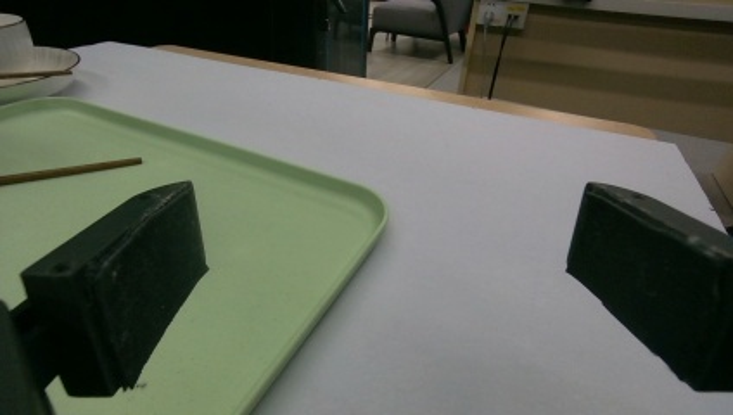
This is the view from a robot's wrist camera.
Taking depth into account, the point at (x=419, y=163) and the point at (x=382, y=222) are 109mm apart.
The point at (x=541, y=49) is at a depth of 1322mm.
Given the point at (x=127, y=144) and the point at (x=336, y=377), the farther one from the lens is the point at (x=127, y=144).
